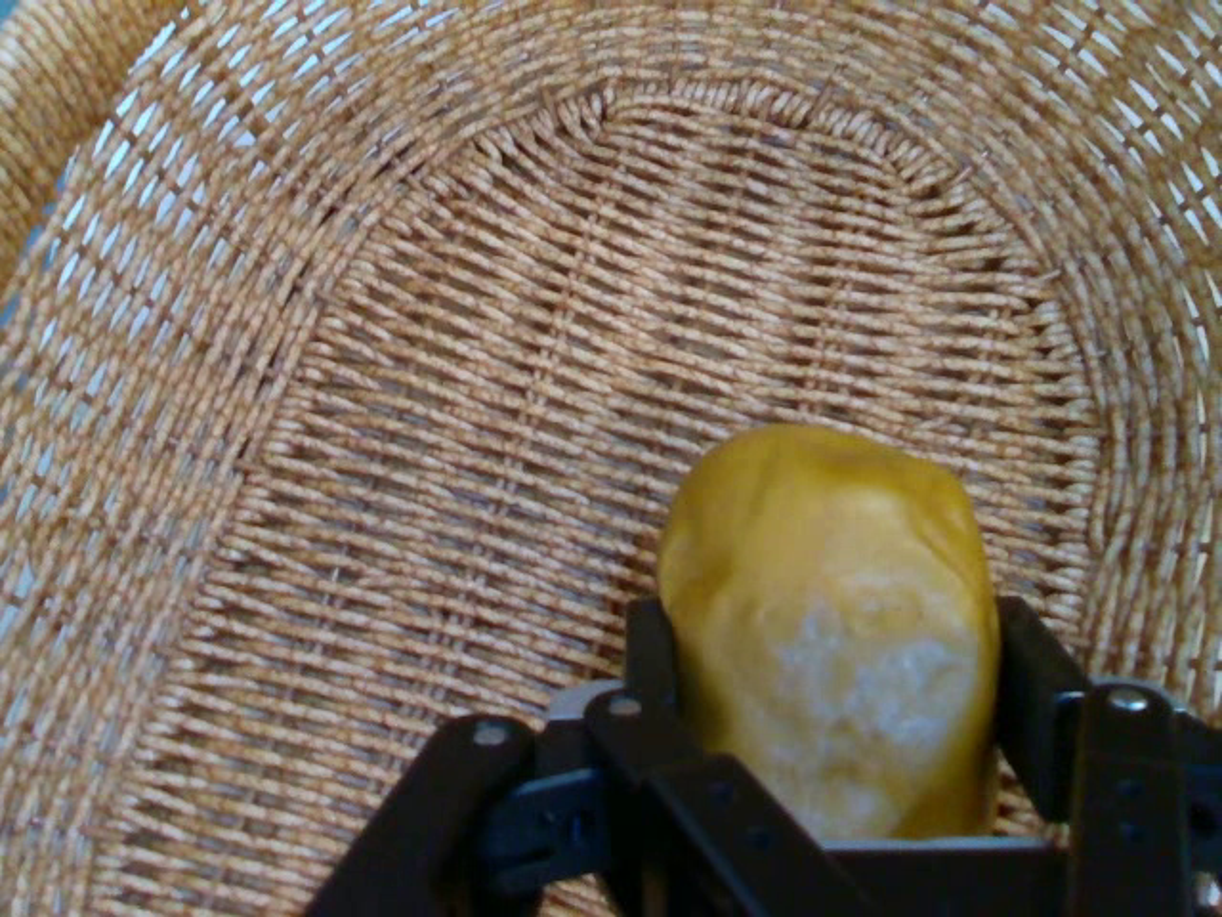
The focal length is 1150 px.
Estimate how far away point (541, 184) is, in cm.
27.0
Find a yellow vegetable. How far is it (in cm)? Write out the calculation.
Location: (825, 572)
Edge pixels: (676, 633), (997, 633)
Apparent size = 997 - 676 = 321 px
True size: about 4.5 cm
Depth = focal length * true size / apparent size = 1150 * 4.5 / 321 = 16.1 cm
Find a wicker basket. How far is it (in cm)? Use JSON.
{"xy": [392, 297], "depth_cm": 26.2}
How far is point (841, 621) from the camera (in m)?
0.16
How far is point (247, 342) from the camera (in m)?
0.25
